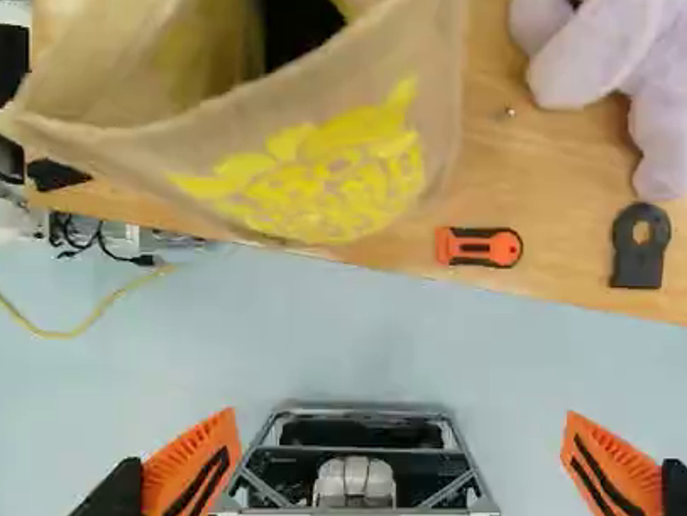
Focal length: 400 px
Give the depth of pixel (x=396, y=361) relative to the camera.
around 48.0 in
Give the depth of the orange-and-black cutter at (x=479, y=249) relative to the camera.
around 19.3 in
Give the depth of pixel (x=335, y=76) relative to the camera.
around 7.8 in
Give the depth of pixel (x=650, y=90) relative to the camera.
around 15.8 in
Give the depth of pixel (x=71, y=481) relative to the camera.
around 52.2 in
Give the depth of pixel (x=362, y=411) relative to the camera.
around 45.6 in
